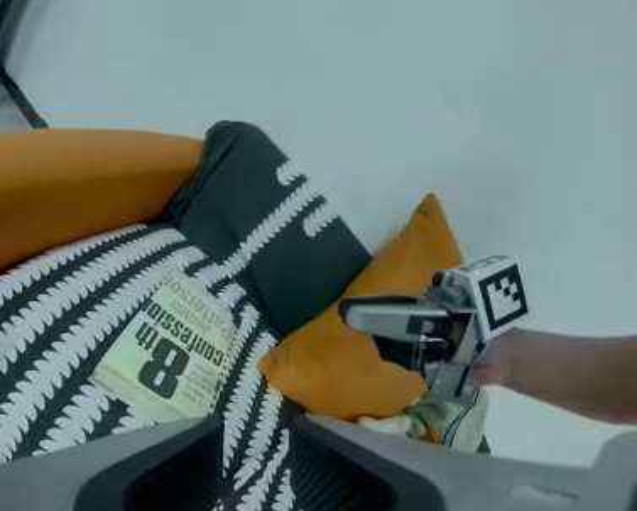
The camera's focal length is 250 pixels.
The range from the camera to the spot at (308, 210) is 24.6 inches.
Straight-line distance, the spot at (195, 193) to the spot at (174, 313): 13.0 inches.
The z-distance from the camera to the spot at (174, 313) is 14.3 inches.
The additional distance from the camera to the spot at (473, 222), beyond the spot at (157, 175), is 8.4 inches.
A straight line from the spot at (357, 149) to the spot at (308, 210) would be 7.7 inches long.
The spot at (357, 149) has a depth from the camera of 24.7 inches.
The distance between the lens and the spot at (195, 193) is 22.5 inches.
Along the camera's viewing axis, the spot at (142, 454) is 2.1 inches out.
